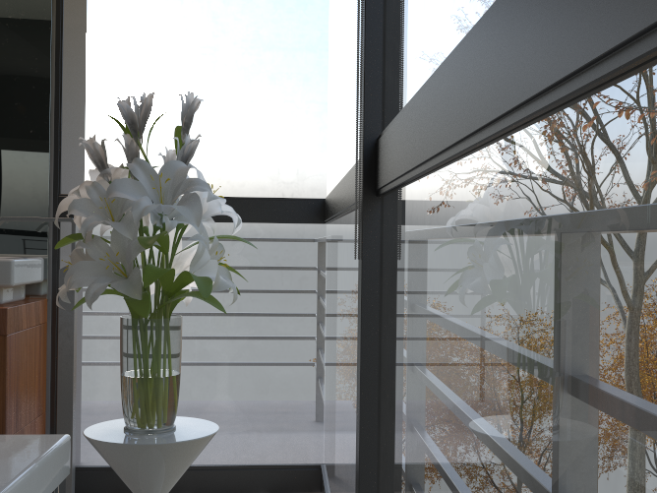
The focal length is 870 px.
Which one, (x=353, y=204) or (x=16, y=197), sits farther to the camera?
(x=16, y=197)

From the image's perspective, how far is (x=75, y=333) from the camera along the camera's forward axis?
2.89 meters

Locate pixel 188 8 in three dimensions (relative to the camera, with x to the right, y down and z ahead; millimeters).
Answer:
(-905, -1541, 5678)

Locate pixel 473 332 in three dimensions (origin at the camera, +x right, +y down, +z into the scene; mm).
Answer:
(446, 263, 2667)

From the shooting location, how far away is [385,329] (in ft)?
8.51

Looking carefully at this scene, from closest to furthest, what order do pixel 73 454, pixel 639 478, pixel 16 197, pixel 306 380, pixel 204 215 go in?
pixel 204 215 < pixel 73 454 < pixel 16 197 < pixel 306 380 < pixel 639 478

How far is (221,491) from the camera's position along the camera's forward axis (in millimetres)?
3201

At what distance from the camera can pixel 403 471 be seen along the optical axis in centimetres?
264

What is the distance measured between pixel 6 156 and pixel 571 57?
3003mm

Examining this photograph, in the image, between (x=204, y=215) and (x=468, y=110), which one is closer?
(x=468, y=110)

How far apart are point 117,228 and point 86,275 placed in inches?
5.5

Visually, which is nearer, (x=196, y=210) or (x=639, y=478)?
(x=196, y=210)

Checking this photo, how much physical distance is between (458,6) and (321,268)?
7329 millimetres

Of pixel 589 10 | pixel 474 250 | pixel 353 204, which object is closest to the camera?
pixel 589 10

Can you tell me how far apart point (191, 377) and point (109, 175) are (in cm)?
351

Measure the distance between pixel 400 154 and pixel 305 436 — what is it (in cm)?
743

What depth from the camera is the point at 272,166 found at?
5750 millimetres

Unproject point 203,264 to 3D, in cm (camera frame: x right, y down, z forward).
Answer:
(-28, 4, 198)

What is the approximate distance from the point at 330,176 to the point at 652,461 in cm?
230

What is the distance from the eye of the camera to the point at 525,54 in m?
0.51

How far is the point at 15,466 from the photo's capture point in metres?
1.60

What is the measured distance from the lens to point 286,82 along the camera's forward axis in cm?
581

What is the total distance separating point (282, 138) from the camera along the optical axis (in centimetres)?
570
